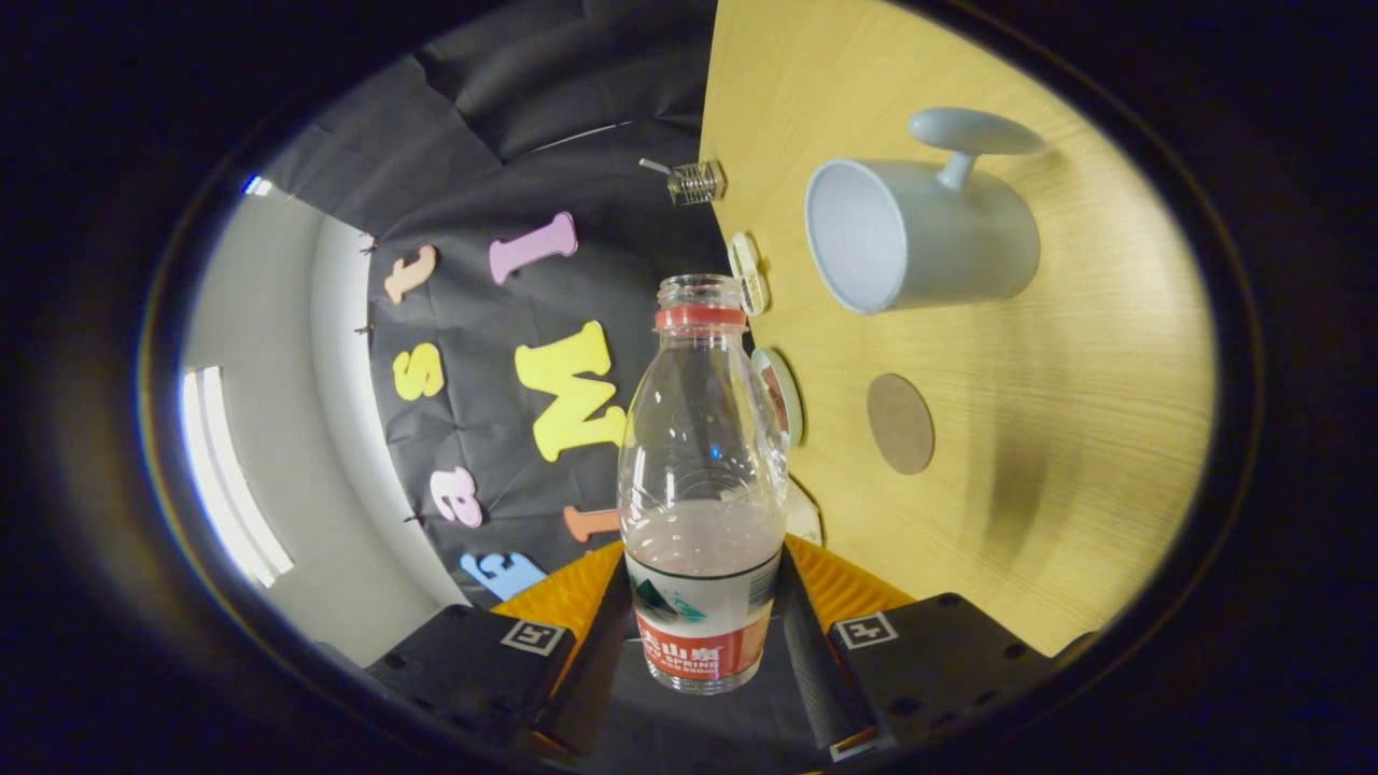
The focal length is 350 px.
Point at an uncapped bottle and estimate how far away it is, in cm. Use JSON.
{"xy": [702, 484], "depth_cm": 10.1}
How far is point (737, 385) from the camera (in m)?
0.108
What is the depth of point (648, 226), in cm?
82.4
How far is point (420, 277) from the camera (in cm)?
78.5
